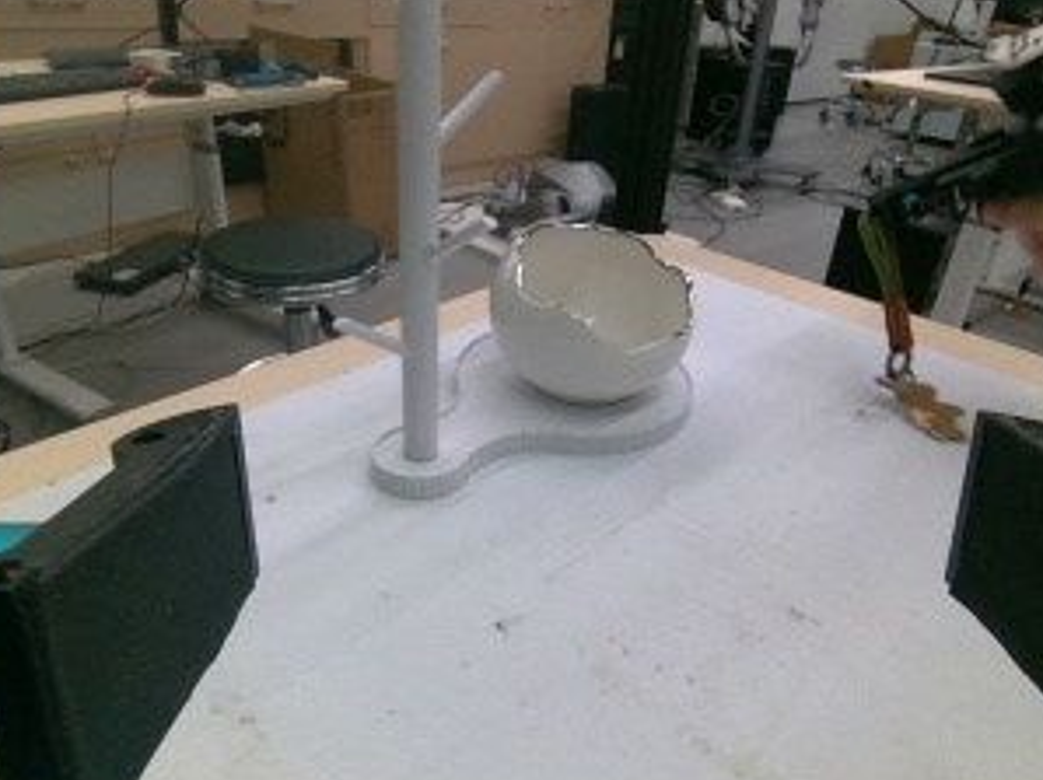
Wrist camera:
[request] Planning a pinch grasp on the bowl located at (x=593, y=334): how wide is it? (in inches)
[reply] 5.3 inches
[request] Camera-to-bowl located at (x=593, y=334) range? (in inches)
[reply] 17.9 inches
